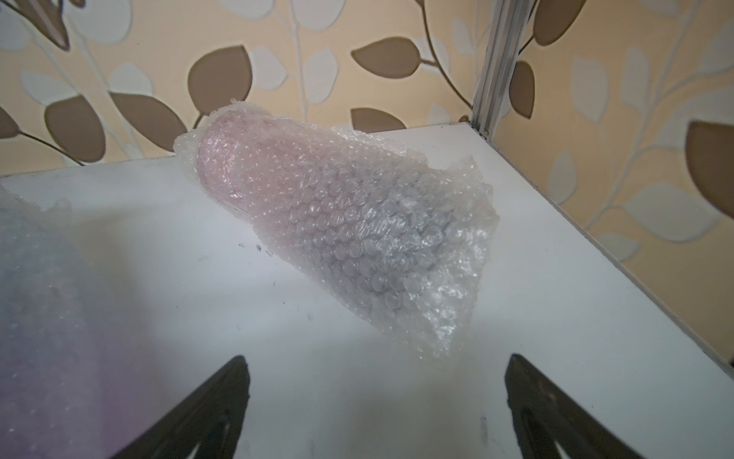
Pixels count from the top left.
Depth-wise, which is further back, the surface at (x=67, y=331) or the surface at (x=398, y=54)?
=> the surface at (x=398, y=54)
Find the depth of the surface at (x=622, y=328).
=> about 190 mm
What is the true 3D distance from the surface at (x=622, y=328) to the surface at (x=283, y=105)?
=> about 475 mm
